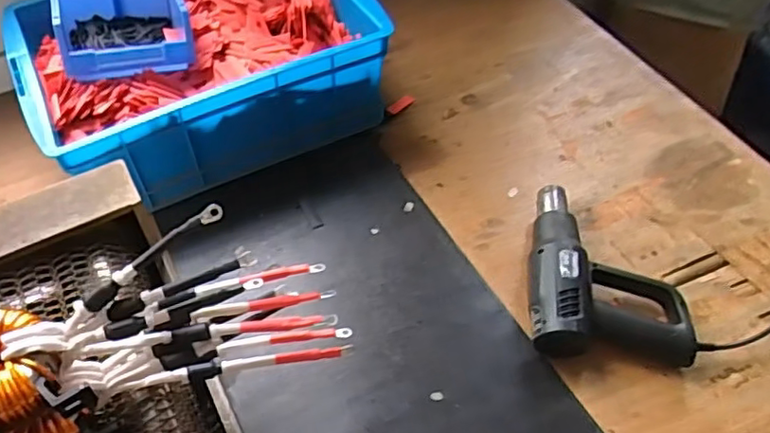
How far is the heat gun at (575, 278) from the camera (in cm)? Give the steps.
Edge pixels: (559, 185), (559, 357)
Physical size: about 21.4 cm
Size in pixels = 357 - 185 = 172 px
Focal length: about 610 px
Distance from the camera = focal length * physical size / size in pixels = 610 * 21.4 / 172 = 75.9 cm
